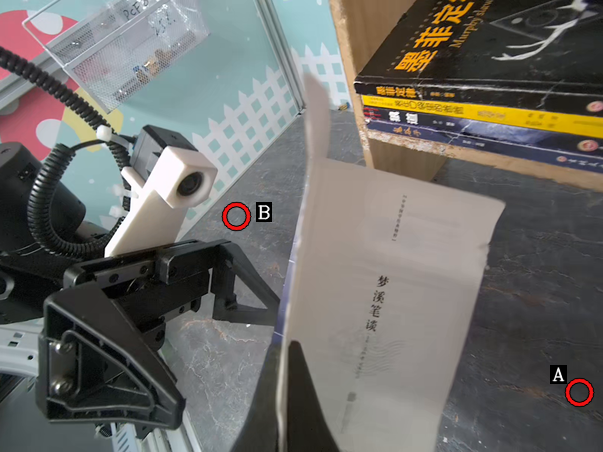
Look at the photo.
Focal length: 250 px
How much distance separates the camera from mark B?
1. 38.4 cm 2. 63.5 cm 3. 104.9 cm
2.
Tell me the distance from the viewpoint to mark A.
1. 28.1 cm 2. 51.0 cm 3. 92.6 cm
1.
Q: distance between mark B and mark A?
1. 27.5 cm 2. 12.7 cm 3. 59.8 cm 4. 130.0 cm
3.
